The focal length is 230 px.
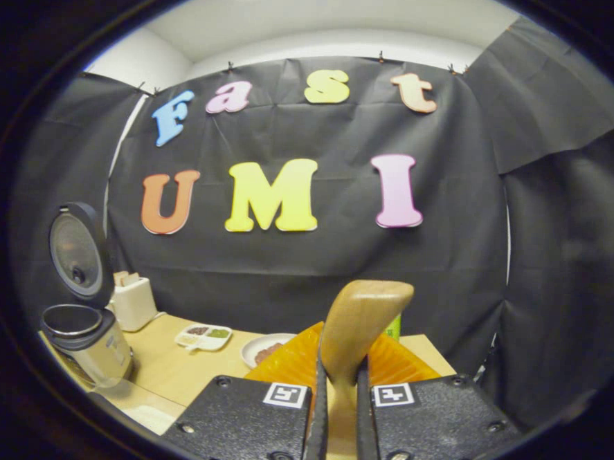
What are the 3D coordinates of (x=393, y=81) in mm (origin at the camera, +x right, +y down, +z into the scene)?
(363, -797, 755)

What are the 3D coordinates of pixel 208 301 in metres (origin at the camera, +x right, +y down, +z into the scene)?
(-0.411, 0.320, 0.799)

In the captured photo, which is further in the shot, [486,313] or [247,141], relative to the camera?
[247,141]

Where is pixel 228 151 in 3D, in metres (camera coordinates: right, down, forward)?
(-0.343, -0.376, 0.850)

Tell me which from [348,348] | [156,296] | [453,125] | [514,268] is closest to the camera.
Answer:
[348,348]

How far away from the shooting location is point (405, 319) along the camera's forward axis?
2.255 feet

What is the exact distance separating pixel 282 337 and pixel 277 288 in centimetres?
24.6

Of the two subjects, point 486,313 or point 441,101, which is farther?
point 441,101

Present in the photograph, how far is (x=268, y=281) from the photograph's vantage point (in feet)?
2.606

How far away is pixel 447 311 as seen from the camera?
646 mm

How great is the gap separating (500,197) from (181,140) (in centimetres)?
139.7

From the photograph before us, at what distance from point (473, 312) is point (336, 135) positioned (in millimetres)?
960

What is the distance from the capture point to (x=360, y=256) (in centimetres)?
74.8

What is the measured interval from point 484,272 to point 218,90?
59.61 inches

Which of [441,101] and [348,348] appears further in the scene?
[441,101]

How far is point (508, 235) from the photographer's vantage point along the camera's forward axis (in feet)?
1.938

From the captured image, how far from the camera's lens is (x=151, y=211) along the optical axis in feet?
2.702

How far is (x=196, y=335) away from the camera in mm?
552

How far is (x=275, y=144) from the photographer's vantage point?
841mm

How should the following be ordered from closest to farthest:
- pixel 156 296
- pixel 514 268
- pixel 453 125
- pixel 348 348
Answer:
pixel 348 348
pixel 514 268
pixel 453 125
pixel 156 296

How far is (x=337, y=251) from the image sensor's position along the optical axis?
76.6 centimetres

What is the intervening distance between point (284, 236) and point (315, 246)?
0.124 metres

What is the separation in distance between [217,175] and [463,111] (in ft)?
3.673
